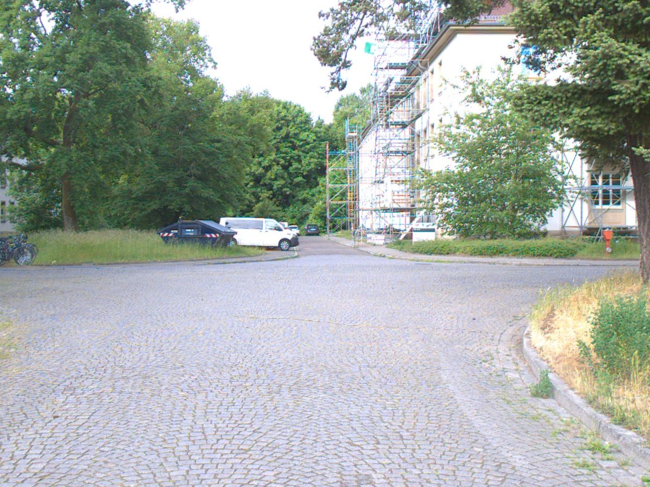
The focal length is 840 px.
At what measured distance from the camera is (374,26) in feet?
49.4

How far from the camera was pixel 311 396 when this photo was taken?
7.68 meters

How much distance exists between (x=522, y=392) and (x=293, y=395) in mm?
2192

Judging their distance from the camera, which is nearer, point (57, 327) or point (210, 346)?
point (210, 346)

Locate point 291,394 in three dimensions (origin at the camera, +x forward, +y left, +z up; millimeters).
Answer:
(7730, 311, -1310)

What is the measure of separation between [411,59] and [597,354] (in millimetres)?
47635

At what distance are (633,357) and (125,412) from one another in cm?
445

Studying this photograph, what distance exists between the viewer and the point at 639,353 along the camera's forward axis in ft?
25.2

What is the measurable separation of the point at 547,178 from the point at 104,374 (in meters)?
34.0

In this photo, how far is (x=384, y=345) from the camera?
35.0ft

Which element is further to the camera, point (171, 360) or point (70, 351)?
point (70, 351)

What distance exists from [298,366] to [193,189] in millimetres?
63674

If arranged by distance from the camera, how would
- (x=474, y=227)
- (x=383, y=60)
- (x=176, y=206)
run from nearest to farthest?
(x=474, y=227) < (x=383, y=60) < (x=176, y=206)

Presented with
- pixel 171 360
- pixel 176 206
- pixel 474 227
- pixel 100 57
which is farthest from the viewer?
pixel 176 206

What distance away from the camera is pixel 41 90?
49363 millimetres

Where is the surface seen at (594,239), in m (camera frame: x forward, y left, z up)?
(38.66, -12.29, 0.19)

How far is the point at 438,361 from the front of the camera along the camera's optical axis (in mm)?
9611

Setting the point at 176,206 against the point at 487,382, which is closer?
the point at 487,382

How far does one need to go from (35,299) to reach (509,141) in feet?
89.8

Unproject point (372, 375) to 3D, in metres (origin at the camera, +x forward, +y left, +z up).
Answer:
(8.75, -0.50, -1.30)

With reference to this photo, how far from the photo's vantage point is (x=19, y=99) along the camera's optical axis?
2023 inches

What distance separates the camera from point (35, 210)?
2460 inches

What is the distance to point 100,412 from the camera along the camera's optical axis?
7.07 m
